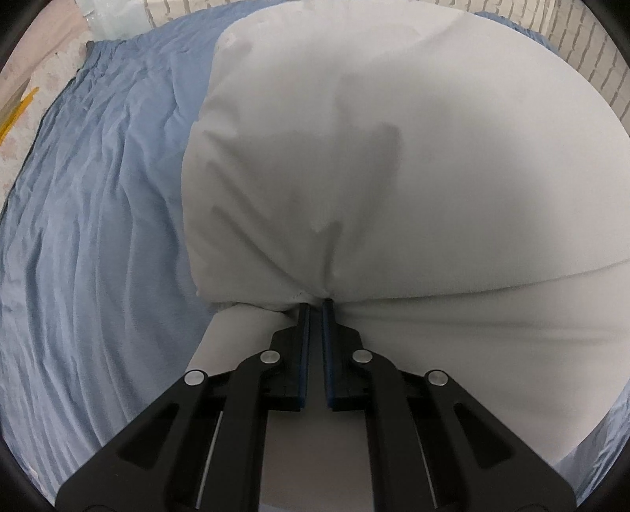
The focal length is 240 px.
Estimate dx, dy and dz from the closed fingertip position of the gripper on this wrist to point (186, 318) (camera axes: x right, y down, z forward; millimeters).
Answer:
(-79, 6, 0)

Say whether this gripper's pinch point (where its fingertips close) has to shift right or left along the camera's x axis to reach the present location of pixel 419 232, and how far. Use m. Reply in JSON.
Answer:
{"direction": "right", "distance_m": 0.042}

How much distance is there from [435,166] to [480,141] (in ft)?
0.08

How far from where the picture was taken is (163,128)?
8.02 inches

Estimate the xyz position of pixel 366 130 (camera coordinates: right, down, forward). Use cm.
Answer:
(1.9, -4.5, 8.1)

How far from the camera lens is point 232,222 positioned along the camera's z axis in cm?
10.4

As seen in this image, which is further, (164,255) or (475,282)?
(164,255)

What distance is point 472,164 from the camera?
0.07m

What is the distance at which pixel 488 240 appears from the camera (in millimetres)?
85

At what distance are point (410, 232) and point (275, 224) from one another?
5.6 centimetres

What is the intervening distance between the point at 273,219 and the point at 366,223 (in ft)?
0.13

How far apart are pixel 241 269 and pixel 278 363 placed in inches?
2.15

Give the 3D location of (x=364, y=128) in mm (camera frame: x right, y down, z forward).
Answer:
(18, -46, 81)

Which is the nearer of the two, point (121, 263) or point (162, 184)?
point (121, 263)

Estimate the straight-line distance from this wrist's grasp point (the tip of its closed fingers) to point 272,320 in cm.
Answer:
2.8

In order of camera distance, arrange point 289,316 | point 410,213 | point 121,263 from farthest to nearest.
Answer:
1. point 121,263
2. point 289,316
3. point 410,213

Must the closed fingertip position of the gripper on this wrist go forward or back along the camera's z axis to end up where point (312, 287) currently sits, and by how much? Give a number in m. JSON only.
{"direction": "back", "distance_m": 0.022}

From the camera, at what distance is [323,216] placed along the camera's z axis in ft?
0.32

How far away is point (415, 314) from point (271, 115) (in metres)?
0.11

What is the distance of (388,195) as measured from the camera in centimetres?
8.8

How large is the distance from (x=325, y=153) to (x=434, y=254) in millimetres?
60

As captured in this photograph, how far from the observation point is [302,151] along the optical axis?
0.09 metres

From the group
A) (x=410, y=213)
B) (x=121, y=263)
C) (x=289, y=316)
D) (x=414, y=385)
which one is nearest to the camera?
(x=414, y=385)

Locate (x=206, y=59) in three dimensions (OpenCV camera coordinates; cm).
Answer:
(-18.0, -32.1, 27.8)

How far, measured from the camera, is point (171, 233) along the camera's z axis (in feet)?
0.51

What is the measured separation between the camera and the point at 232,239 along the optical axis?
0.11 m

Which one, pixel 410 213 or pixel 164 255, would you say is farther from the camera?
pixel 164 255
